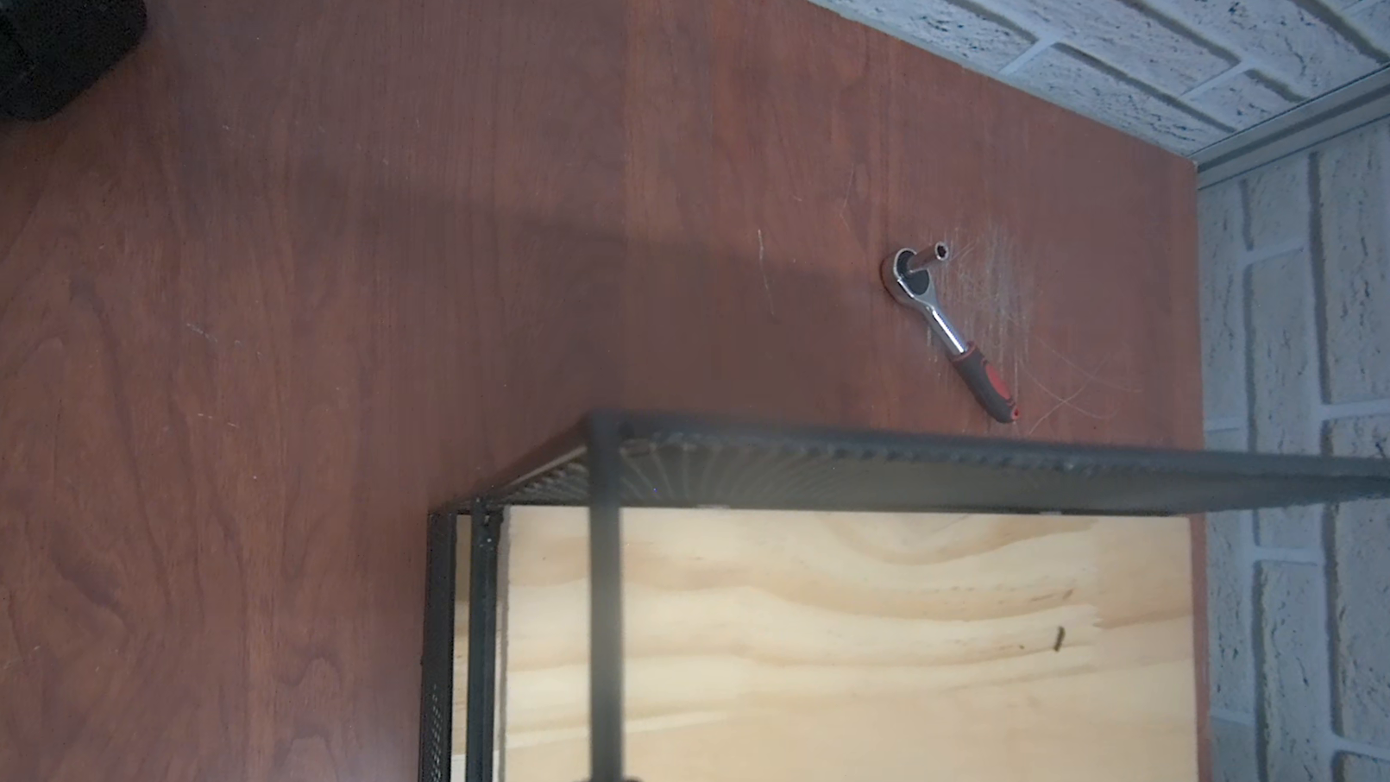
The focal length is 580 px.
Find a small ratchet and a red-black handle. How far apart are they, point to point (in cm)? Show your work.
Small ratchet: pixel (905, 274), depth ≈ 41.5 cm
Red-black handle: pixel (974, 367), depth ≈ 42.9 cm
Gap in the image plane ≈ 8.4 cm
Depth gap = 42.9 - 41.5 = 1.4 cm
Distance = √(gap in the image plane² + depth gap²) = √(8.4² + 1.4²) = 8.5 cm
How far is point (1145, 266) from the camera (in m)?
0.512
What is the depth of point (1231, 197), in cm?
58.5
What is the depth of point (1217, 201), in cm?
58.6
